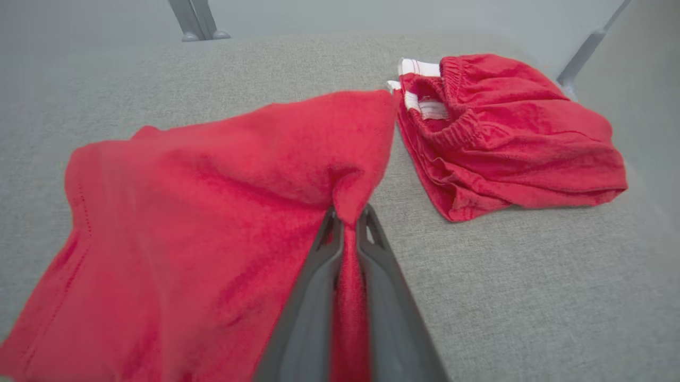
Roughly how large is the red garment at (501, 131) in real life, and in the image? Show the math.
Actual span: about 15.0 cm
Edge pixels: (405, 143), (606, 120)
Apparent span = sqrt((606 - 405)^2 + (143 - 120)^2) = 202 px
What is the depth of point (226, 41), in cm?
32.5
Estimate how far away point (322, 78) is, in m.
0.27
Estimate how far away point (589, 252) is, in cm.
18.6
